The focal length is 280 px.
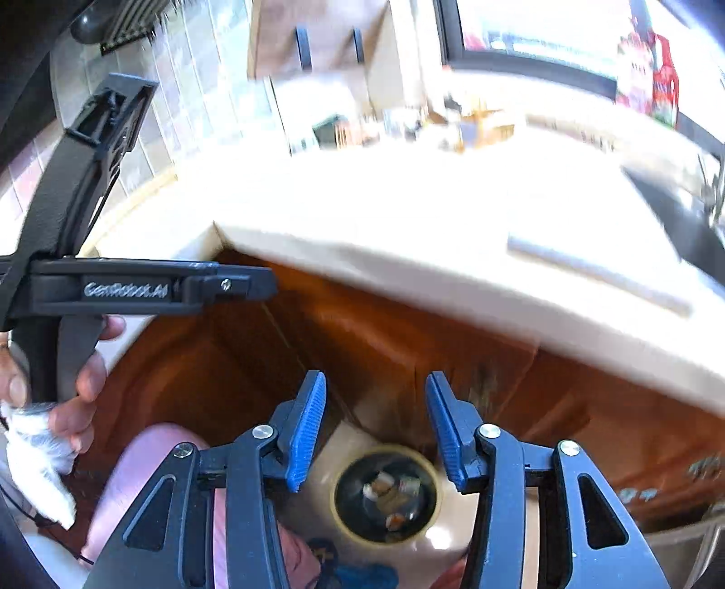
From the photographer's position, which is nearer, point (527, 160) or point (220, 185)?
point (527, 160)

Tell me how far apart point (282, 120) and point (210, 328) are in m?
0.326

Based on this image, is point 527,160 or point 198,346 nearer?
point 527,160

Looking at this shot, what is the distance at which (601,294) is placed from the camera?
12.4 centimetres

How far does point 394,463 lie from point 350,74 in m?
0.869

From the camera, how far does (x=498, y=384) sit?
0.664 feet

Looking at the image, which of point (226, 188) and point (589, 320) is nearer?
point (589, 320)

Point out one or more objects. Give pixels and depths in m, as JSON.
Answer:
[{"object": "wooden cabinet", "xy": [408, 345], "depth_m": 0.242}, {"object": "bin", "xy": [386, 494], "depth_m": 0.649}]

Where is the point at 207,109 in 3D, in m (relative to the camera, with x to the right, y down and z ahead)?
(-0.313, -0.387, 0.375)

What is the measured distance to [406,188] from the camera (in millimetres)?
230

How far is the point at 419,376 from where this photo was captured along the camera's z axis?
0.274 meters

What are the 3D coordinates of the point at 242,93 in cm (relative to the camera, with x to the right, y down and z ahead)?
(-20.7, -35.0, 32.2)

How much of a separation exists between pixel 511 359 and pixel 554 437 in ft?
0.550

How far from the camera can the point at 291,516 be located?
0.659m

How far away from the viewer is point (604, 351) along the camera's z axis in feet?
0.389

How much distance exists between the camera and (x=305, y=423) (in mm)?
87

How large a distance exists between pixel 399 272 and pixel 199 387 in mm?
347

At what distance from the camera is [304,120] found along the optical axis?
15.01 inches
